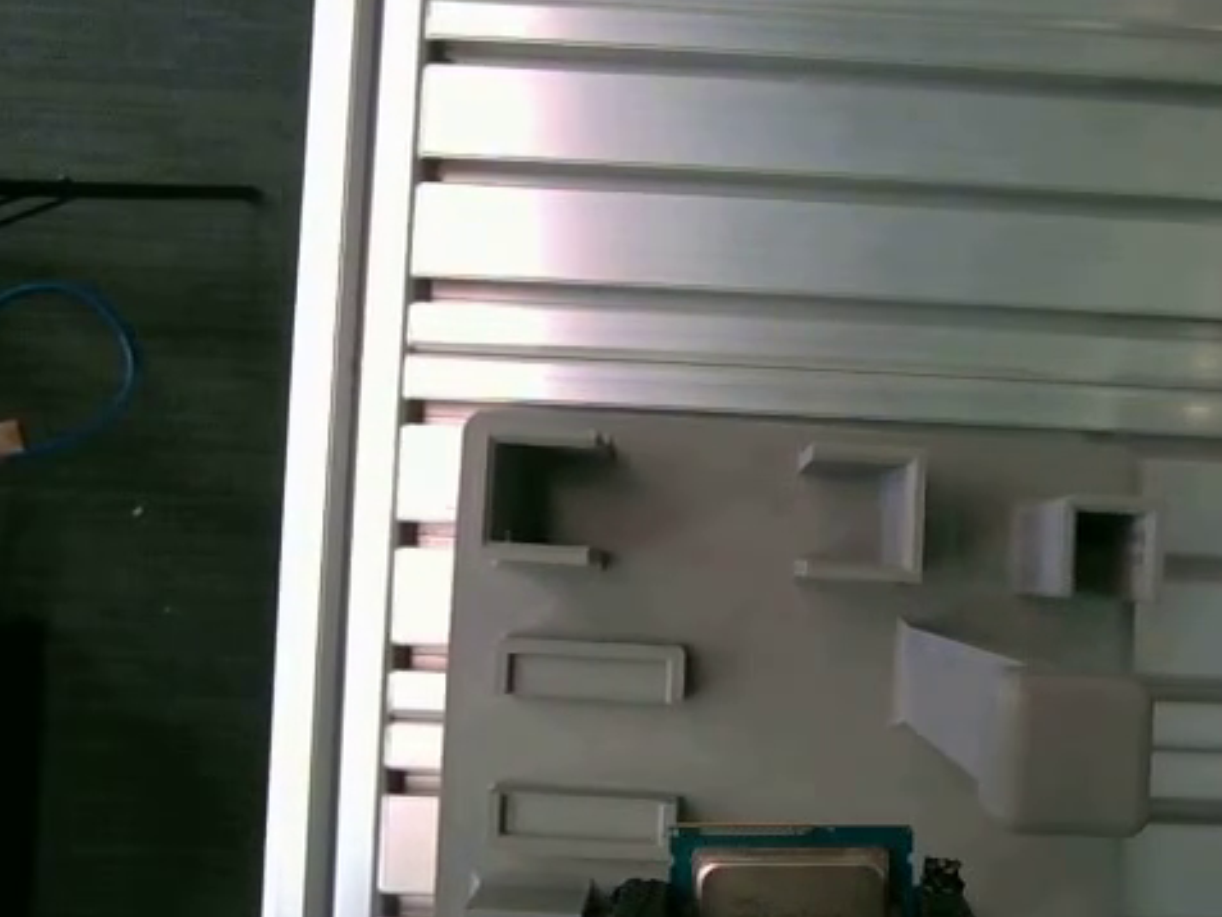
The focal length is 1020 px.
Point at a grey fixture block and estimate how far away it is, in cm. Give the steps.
Pixel: (1054, 751)
Edge pixels: (998, 821), (1036, 669)
Apparent size = sqrt((1036 - 998)**2 + (821 - 669)**2) = 157 px
True size ~ 2.9 cm
Depth = focal length * true size / apparent size = 1020 * 2.9 / 157 = 18.8 cm
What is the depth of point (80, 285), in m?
1.20
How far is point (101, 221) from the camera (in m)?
1.21
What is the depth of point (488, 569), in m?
0.32
